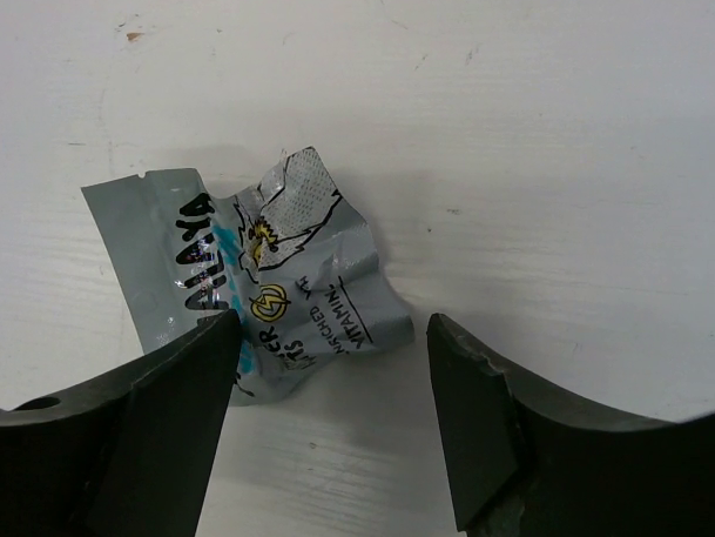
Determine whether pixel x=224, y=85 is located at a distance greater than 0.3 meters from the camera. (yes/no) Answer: No.
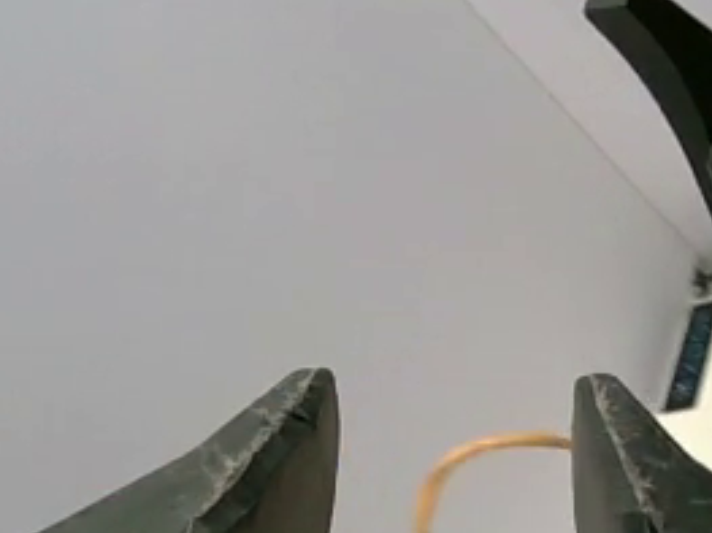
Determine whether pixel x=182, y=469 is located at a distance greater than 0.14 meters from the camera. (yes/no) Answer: No.
